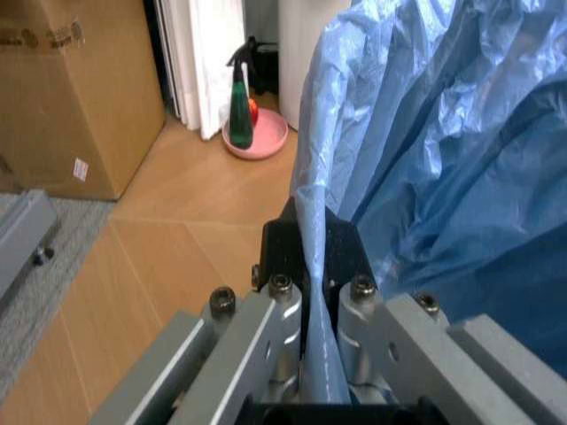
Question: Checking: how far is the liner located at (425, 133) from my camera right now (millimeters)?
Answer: Roughly 173 mm

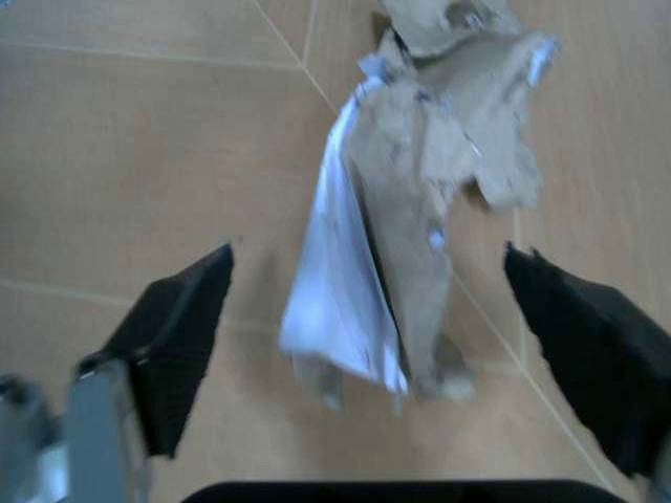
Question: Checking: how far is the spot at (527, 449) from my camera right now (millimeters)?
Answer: Roughly 167 mm

